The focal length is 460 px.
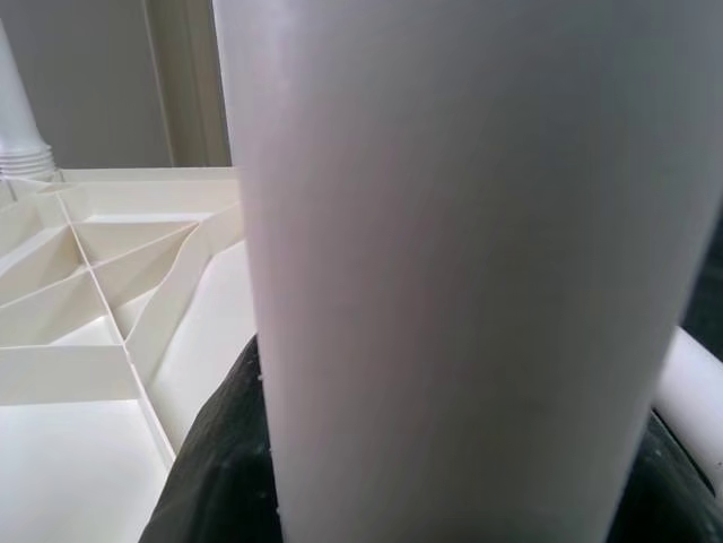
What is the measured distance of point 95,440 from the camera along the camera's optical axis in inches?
7.53

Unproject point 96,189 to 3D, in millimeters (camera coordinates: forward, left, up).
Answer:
(413, 239, 69)

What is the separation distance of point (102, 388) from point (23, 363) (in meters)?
0.04

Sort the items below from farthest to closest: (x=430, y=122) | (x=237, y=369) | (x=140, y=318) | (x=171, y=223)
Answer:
(x=171, y=223)
(x=140, y=318)
(x=237, y=369)
(x=430, y=122)

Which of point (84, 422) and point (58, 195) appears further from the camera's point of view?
point (58, 195)

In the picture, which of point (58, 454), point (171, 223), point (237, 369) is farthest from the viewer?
point (171, 223)

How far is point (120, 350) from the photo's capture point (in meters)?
0.24

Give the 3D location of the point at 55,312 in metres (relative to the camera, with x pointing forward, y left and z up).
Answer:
(0.267, 0.178, -0.028)

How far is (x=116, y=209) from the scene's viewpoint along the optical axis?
0.41m

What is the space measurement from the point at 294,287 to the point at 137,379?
0.663 ft

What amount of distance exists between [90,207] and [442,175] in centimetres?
44.0

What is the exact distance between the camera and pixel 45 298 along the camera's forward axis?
27.4 cm

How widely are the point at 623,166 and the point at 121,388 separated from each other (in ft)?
0.76

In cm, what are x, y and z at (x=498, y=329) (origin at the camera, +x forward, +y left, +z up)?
(4.9, -1.5, -0.7)

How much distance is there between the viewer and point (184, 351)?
0.807 feet

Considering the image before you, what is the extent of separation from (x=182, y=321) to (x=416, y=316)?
0.823ft

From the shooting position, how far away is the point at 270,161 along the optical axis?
0.166ft

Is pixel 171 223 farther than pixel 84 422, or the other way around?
pixel 171 223

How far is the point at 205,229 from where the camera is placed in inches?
14.03

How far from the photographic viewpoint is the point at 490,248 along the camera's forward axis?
46 millimetres

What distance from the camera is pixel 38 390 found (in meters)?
0.21

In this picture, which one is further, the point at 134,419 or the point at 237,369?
the point at 134,419
